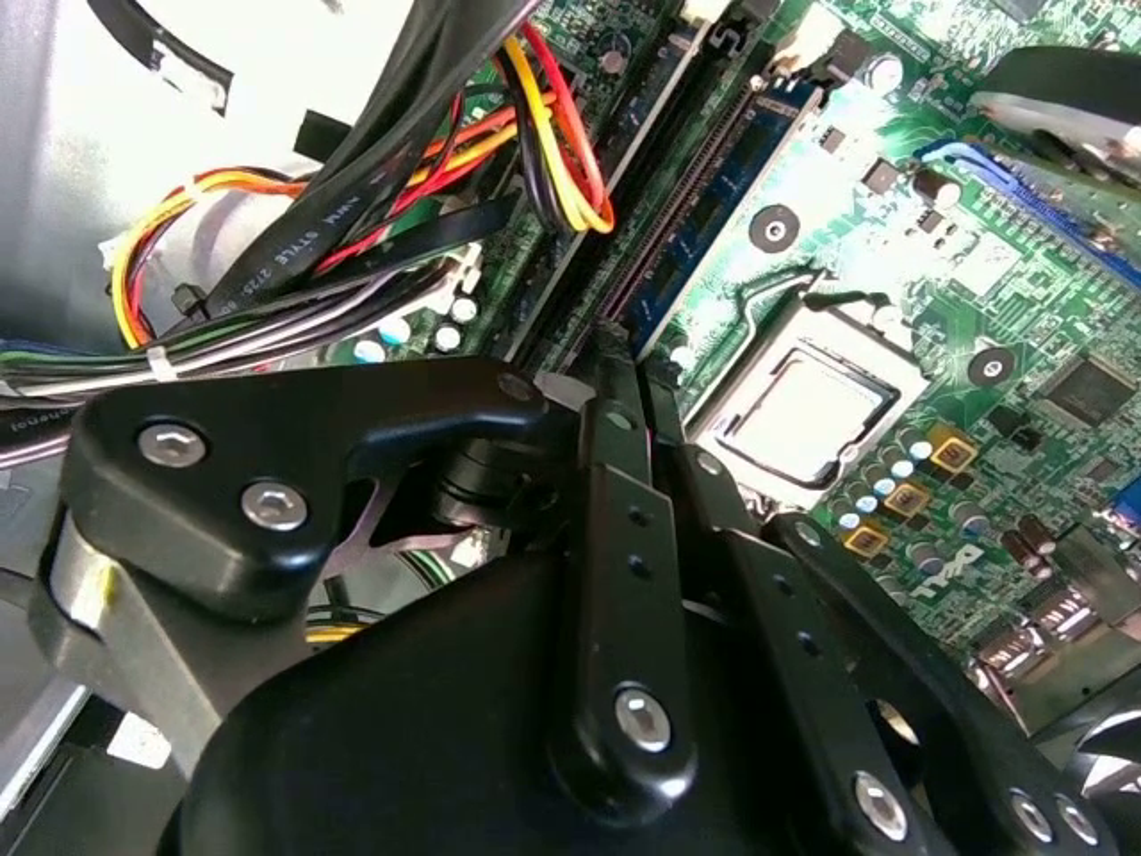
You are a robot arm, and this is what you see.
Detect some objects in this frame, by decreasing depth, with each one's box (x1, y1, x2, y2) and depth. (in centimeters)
- green motherboard: [458, 0, 1141, 654], 18.5 cm
- blue RAM stick: [629, 82, 822, 358], 14.7 cm
- yellow and red wire: [111, 23, 615, 348], 10.1 cm
- black cable bundle: [205, 0, 538, 316], 8.8 cm

